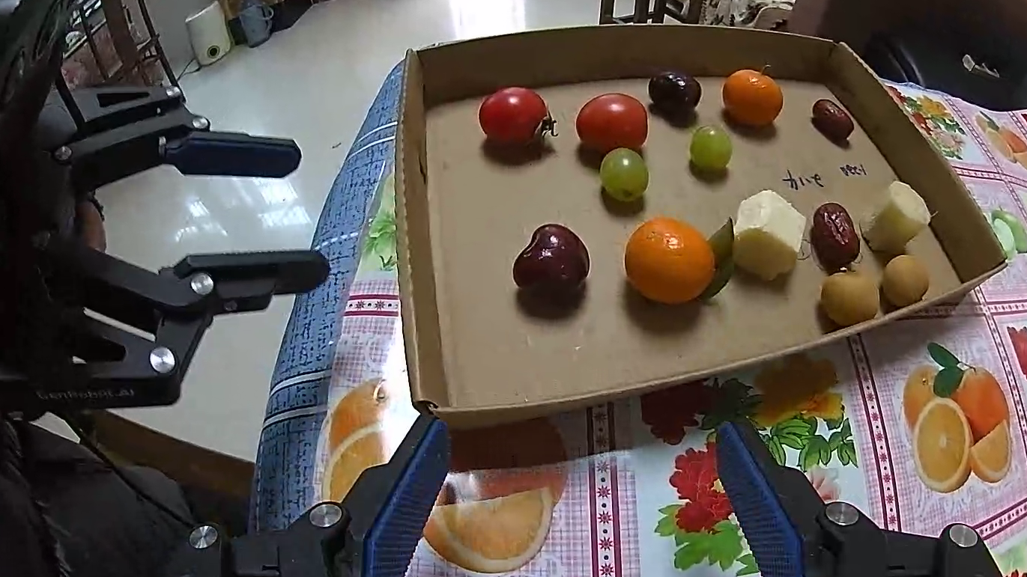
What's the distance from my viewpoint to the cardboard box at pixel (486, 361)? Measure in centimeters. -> Roughly 17.2 centimeters.
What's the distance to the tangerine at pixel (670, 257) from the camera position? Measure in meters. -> The camera is 0.164 meters from the tangerine at pixel (670, 257).
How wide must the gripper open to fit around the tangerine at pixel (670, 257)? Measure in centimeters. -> Looks like 3.4 centimeters.
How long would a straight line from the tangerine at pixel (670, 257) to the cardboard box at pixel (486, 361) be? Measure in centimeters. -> It comes to 7.8 centimeters.
